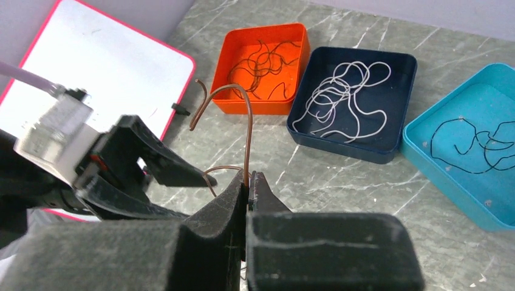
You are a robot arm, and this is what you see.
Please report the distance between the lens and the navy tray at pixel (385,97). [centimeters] It's about 48.0 centimeters away.
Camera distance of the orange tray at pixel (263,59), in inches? The depth is 23.7 inches.
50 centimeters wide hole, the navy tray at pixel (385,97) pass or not yes
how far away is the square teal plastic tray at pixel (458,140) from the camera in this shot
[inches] Approximately 16.4 inches.
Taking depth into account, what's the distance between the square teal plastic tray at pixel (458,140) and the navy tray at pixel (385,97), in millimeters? Roughly 136 millimeters in a straight line.
